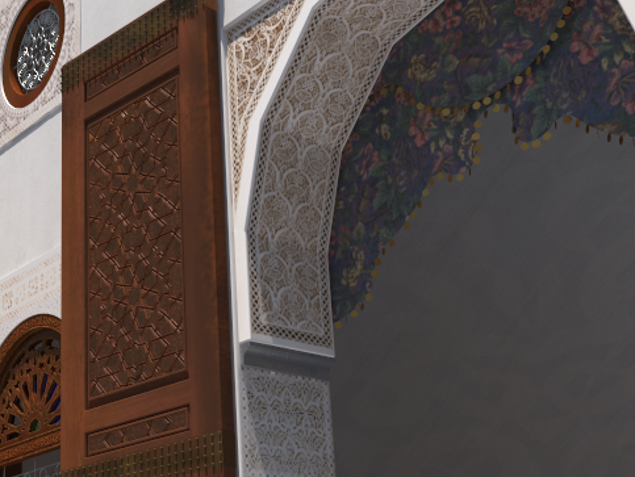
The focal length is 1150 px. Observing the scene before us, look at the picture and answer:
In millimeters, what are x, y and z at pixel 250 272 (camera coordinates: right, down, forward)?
(-152, 78, 2594)

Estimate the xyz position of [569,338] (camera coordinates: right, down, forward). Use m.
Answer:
(1.02, 0.41, 4.70)

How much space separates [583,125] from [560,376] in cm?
105

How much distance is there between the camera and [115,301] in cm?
280

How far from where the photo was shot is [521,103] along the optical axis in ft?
8.16

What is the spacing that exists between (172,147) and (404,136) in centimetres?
55

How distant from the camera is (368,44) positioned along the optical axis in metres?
2.74

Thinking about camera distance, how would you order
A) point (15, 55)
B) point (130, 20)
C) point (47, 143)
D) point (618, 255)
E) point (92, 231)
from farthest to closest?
point (618, 255), point (15, 55), point (47, 143), point (130, 20), point (92, 231)

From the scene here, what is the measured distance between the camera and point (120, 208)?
287 centimetres

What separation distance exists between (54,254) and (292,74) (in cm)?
99

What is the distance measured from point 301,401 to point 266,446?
163mm

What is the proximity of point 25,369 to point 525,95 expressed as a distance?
65.0 inches

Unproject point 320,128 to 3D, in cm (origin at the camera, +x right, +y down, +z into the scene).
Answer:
(0, -26, 277)

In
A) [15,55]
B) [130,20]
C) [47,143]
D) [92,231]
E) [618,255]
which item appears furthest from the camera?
[618,255]

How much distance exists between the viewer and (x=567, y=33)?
2.45 metres

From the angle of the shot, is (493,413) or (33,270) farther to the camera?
(493,413)

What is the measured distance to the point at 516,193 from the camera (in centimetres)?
506

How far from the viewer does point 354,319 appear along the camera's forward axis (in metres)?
5.62

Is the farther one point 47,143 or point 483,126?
point 483,126

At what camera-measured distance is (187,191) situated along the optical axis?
8.87 feet

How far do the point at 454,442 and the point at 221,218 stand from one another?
2.67m

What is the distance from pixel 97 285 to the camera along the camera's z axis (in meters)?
2.86

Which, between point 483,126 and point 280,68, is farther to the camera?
point 483,126
